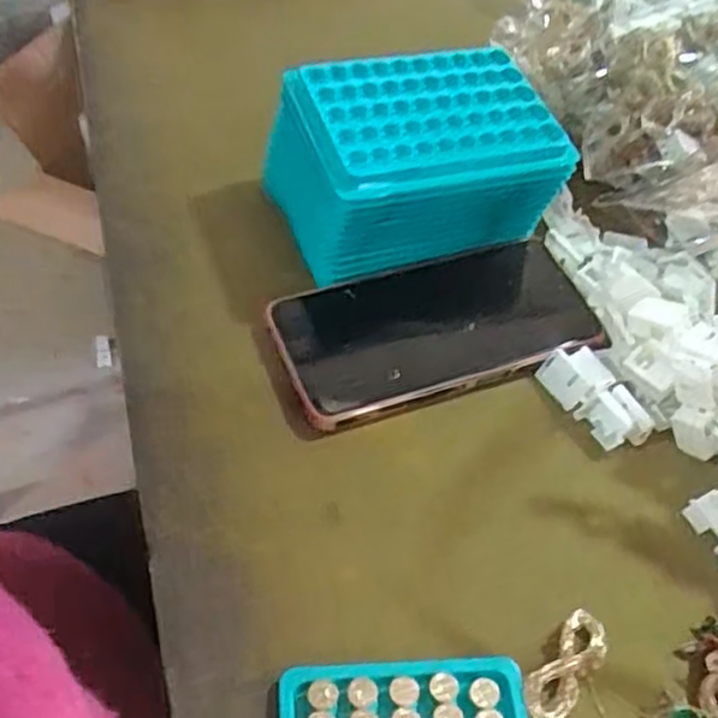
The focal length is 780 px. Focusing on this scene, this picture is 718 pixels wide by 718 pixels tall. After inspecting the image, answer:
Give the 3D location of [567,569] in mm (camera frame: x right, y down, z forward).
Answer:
(92, 93, 341)

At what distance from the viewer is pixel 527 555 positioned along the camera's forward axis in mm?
342

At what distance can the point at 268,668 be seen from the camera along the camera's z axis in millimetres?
304

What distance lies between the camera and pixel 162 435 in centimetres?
36.6

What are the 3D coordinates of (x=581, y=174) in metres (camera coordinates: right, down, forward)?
(0.118, -0.097, 0.419)

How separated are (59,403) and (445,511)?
3.090 ft

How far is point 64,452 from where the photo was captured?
1.152 metres

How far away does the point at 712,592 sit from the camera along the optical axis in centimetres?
34.4

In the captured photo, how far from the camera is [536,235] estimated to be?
0.445 metres

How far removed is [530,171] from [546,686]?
24.2cm

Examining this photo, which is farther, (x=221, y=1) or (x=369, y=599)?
(x=221, y=1)

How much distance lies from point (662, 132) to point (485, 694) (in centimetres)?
32.2

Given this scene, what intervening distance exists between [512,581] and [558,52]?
1.040 feet

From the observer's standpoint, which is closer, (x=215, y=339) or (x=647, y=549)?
(x=647, y=549)

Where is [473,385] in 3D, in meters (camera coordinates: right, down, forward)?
(0.057, 0.013, 0.390)

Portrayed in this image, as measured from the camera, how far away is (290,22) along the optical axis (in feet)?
2.102

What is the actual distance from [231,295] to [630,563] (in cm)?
23.5

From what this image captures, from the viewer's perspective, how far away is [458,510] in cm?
35.0

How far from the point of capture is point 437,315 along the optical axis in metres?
0.454

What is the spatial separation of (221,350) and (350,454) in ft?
0.284

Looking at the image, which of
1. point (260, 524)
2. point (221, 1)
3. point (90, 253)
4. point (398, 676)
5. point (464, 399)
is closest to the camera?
point (398, 676)

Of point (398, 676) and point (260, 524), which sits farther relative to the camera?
point (260, 524)

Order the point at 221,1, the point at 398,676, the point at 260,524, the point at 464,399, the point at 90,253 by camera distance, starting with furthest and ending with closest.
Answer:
the point at 90,253 > the point at 221,1 > the point at 464,399 > the point at 260,524 > the point at 398,676
